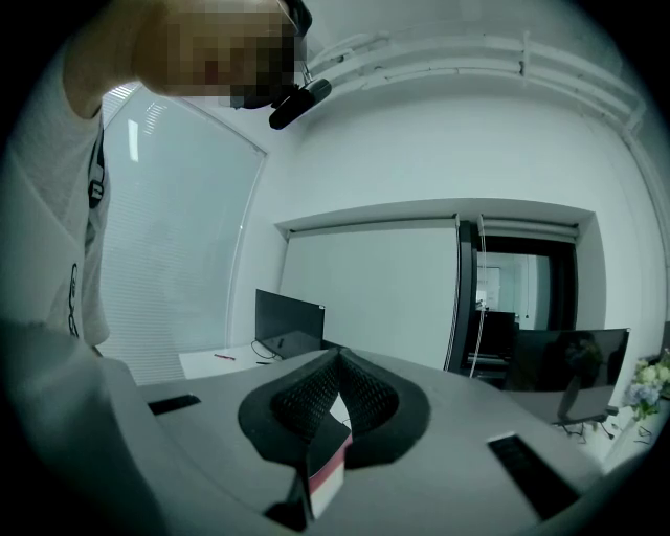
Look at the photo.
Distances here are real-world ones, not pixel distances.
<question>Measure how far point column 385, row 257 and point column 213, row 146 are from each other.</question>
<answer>152.3 cm</answer>
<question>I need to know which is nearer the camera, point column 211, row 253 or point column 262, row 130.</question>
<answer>That's point column 211, row 253.</answer>
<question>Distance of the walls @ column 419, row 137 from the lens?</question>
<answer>Maybe 80.4 cm.</answer>
